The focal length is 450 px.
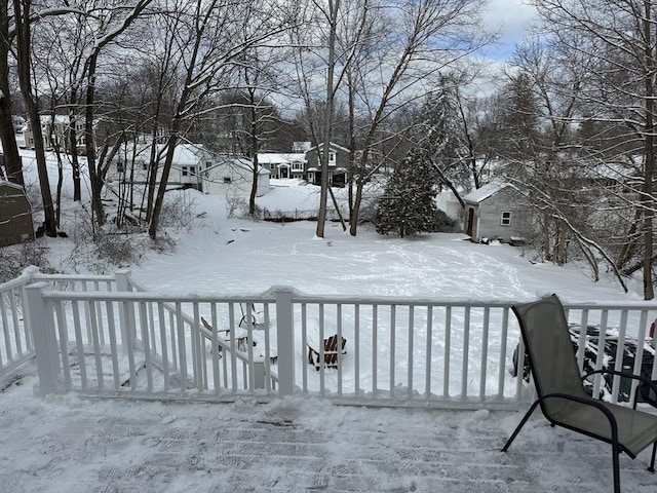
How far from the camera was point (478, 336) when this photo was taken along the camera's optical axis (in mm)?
7859

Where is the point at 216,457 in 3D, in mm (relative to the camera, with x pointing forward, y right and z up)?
(2479, -619, -1161)

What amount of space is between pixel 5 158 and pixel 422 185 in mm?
15751

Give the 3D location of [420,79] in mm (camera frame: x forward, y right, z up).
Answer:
(18906, 3856, 7002)

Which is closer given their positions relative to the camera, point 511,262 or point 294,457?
point 294,457

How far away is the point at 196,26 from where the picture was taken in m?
12.8

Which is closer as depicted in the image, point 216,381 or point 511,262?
point 216,381

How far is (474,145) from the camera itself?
25.7 meters

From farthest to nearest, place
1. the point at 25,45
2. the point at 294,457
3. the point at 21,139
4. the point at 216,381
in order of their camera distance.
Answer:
the point at 21,139
the point at 25,45
the point at 216,381
the point at 294,457

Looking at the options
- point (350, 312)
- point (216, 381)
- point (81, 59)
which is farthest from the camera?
point (81, 59)

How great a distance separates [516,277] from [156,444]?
484 inches

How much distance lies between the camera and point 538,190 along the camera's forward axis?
41.2 ft

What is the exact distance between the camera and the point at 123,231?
14.7 metres

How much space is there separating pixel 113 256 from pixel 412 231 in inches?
512

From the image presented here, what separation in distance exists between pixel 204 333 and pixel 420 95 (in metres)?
17.1

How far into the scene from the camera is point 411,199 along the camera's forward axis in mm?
20281

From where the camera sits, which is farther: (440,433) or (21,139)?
(21,139)

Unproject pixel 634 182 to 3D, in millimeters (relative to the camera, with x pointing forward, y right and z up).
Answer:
(9578, 6516, 1364)

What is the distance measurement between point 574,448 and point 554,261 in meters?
15.2

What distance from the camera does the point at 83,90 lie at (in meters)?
13.9

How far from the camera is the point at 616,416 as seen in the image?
227 centimetres

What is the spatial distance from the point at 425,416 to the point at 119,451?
1.82m

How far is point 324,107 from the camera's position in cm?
2064
